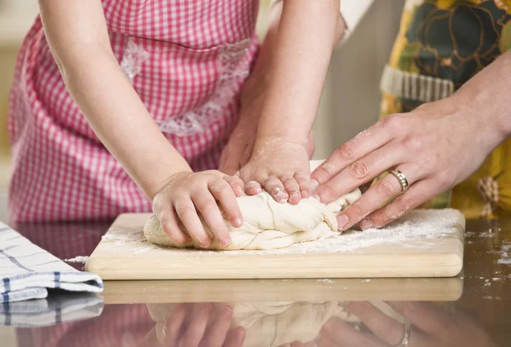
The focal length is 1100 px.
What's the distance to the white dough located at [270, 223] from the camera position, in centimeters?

103.6 centimetres.

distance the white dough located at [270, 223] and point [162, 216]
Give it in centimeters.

10.2 centimetres.

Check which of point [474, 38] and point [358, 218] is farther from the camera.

Point [474, 38].

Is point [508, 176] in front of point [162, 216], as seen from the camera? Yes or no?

No.

